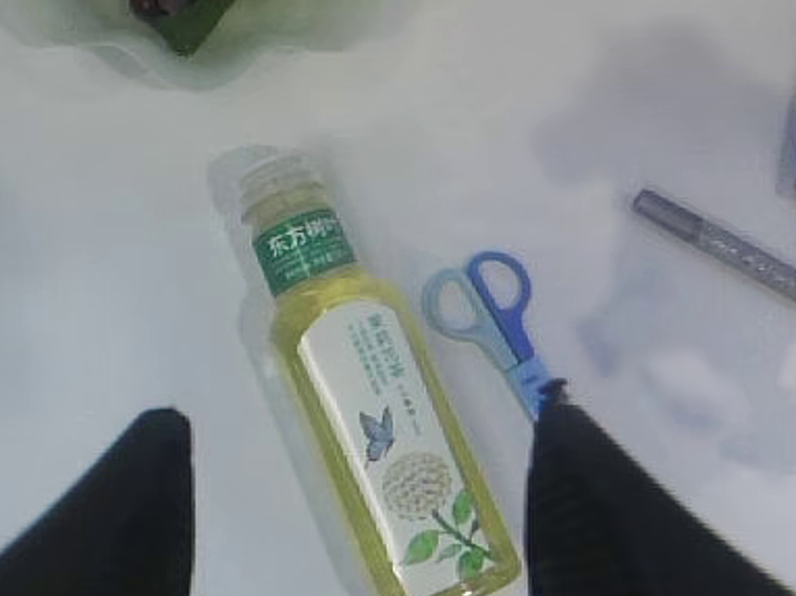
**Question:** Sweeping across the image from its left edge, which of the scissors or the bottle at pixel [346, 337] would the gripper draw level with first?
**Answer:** the bottle

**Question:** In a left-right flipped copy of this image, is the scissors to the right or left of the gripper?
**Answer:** left

